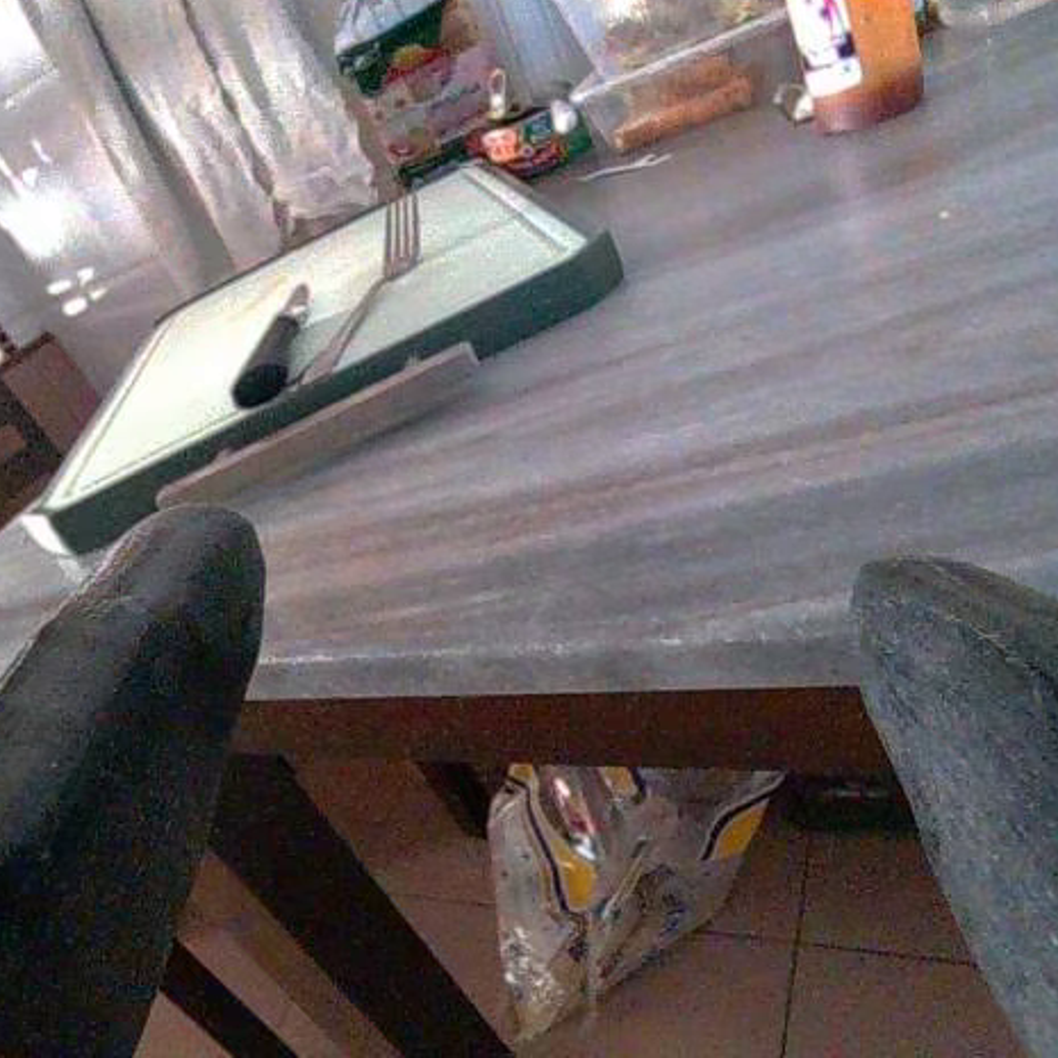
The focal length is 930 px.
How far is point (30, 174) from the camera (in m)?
1.079
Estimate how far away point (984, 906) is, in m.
0.077
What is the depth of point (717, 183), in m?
0.456
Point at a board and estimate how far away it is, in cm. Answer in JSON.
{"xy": [449, 283], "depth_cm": 42.8}
